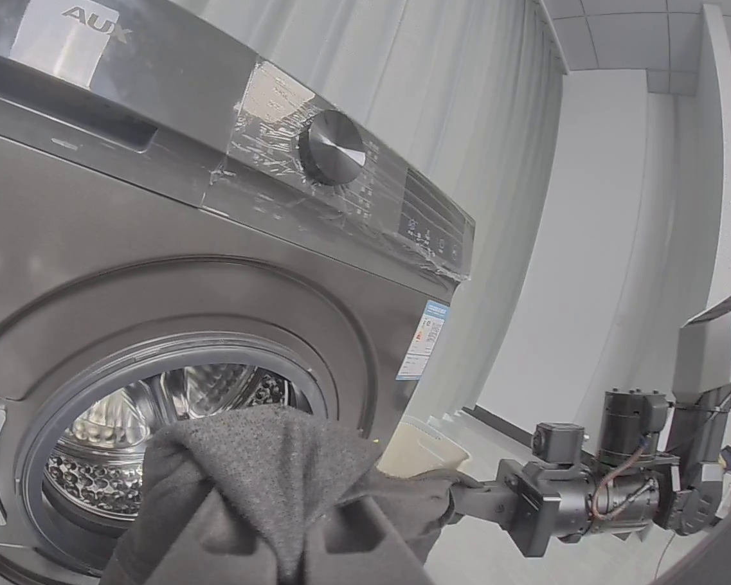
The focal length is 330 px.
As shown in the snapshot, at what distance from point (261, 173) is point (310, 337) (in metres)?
0.169

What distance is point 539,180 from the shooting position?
2.274 m

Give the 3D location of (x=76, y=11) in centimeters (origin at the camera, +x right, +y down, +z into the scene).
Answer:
(-15.3, -15.8, 9.9)

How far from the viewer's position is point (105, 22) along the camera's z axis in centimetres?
11.4

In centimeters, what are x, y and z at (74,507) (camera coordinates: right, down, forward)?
(-30.2, 25.9, 24.8)

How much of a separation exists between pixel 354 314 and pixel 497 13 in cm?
205.2

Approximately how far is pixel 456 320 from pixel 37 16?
186.4cm

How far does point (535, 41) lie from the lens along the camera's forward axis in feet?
6.343

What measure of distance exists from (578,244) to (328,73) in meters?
2.235

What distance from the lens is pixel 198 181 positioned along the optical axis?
19.0cm

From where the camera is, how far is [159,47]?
0.142 m

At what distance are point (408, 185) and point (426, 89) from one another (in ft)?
3.441

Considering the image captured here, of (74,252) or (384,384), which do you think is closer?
(74,252)

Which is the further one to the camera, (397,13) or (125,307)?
(397,13)

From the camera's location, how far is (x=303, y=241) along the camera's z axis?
0.879 ft

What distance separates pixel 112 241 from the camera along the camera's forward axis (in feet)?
0.543

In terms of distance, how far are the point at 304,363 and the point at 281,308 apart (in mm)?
69

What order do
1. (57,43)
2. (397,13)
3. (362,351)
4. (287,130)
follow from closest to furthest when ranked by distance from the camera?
(57,43) → (287,130) → (362,351) → (397,13)

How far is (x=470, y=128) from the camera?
4.681 ft

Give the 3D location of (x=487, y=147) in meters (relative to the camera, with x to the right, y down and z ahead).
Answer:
(0.635, -0.701, 1.583)

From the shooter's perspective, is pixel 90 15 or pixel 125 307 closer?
pixel 90 15

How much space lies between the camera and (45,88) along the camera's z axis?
10.6 cm

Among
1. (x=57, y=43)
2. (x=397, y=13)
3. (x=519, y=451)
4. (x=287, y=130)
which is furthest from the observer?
(x=519, y=451)
